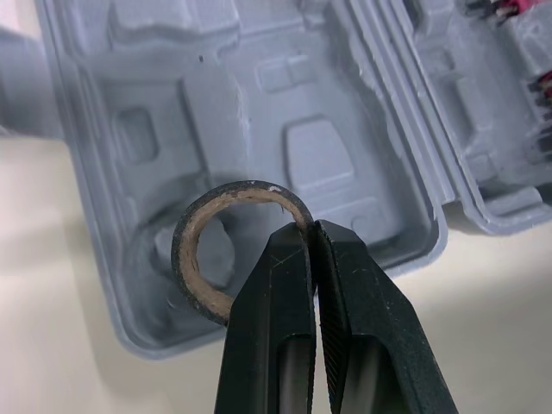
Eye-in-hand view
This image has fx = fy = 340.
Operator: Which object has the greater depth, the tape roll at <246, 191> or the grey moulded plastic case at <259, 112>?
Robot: The grey moulded plastic case, I'd say.
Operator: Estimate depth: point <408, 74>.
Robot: Estimated at 5.3 in.
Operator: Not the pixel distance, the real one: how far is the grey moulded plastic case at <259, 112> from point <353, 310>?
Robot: Approximately 3.9 in.
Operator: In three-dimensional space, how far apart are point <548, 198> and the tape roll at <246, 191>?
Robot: I'd say 4.9 in.
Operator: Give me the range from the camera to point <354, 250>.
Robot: The camera is 3.0 in from point <354, 250>.
